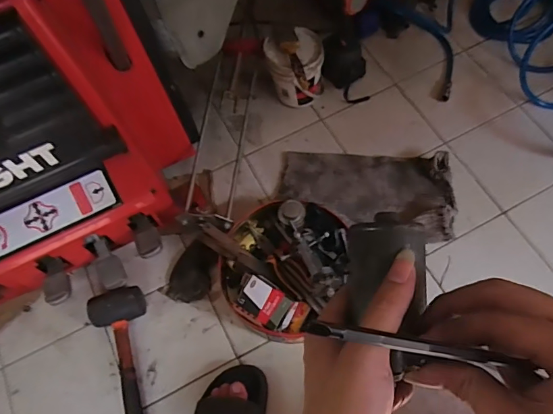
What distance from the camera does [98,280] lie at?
0.912m

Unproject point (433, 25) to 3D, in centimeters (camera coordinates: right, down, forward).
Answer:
(40.2, -45.9, 114.9)

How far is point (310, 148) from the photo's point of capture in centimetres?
102.9

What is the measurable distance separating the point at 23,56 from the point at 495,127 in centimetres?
88.2

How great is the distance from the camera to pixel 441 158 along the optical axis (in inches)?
35.73

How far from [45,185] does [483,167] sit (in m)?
0.817

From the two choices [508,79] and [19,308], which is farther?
[508,79]

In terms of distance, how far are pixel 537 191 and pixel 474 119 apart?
21.5cm

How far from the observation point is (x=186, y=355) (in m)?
0.810

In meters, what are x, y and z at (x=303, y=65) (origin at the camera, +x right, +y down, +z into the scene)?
(0.059, -0.289, 0.946)

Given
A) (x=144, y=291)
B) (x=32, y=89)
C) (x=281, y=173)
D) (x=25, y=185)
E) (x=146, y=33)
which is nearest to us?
(x=32, y=89)

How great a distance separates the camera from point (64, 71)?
59.0 cm

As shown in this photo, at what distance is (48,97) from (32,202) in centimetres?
18.0

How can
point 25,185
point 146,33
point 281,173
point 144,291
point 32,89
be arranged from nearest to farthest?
point 32,89
point 25,185
point 146,33
point 144,291
point 281,173

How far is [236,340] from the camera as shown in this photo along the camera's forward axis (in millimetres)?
813

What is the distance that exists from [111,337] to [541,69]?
1101 millimetres

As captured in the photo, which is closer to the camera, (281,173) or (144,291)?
(144,291)

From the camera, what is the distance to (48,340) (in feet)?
2.826

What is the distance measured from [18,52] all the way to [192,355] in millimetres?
534

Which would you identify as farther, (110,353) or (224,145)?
(224,145)

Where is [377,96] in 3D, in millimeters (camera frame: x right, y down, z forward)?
(240, -256, 1050)

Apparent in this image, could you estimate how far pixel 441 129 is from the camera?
98.1 cm

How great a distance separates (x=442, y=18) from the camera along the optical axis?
45.31 inches
